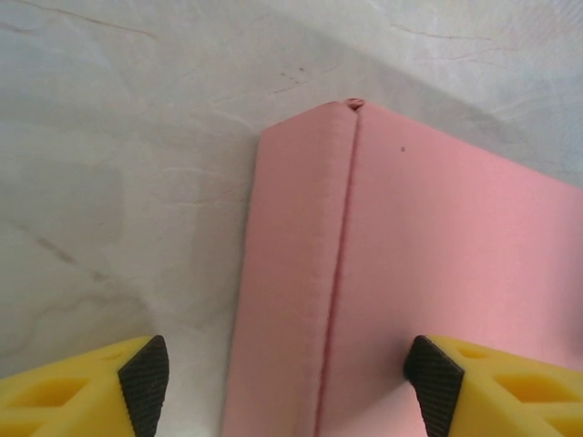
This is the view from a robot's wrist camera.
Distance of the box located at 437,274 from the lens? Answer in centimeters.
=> Approx. 9.8 cm
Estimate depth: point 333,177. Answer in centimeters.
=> Approx. 7.9 cm
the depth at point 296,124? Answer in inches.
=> Approx. 3.6 in
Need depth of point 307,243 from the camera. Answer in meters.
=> Approx. 0.081 m
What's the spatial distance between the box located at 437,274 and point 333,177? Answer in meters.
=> Approx. 0.044 m
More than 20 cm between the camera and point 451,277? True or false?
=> False
